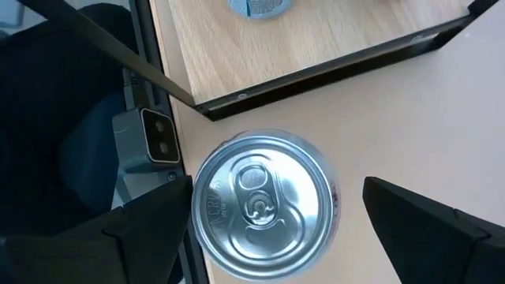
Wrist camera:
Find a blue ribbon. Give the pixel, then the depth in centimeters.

There isn't a blue ribbon in this view.

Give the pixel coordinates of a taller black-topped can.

I'd need a view that shows the taller black-topped can, and this one doesn't.

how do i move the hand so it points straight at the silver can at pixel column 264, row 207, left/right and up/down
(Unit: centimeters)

left: 0.7 cm / down: 0.0 cm

